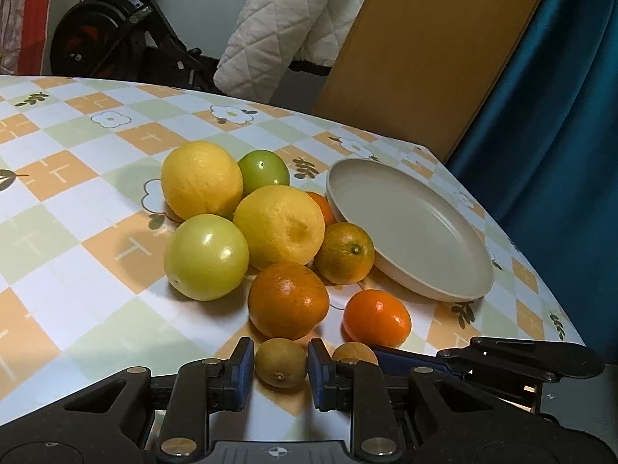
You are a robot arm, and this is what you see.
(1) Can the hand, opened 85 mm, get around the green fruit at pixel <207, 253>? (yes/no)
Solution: yes
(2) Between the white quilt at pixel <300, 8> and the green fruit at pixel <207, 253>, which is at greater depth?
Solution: the white quilt
